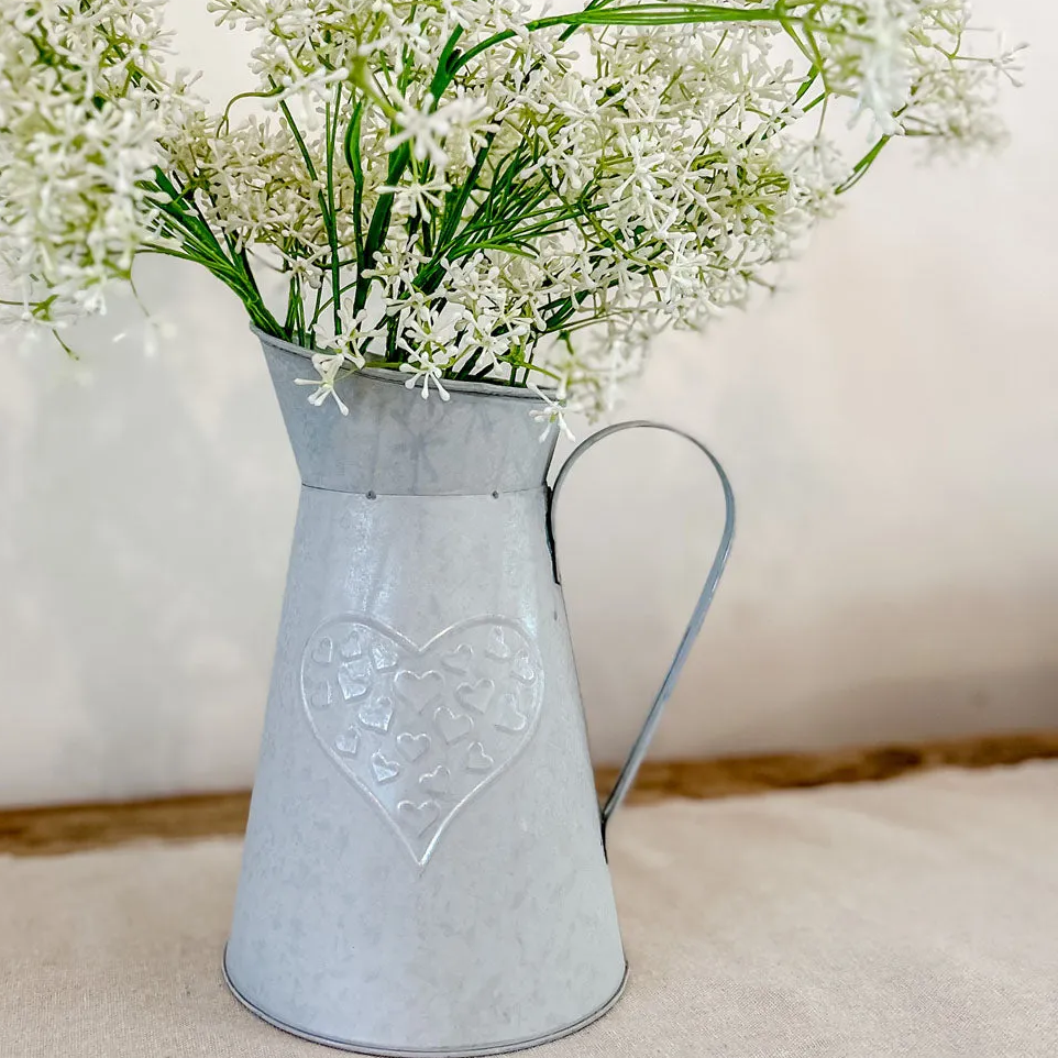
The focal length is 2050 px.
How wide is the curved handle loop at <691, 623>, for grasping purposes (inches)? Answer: 2.2 inches, roughly.
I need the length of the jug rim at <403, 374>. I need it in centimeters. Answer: Estimated 9.5 centimeters.
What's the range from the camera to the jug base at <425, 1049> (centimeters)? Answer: Maybe 65.4 centimeters.
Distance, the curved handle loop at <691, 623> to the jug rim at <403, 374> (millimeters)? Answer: Around 157 millimeters, point to point.
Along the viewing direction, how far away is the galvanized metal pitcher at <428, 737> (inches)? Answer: 25.9 inches.
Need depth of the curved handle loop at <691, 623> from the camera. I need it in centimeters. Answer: It's 72.6 centimeters away.
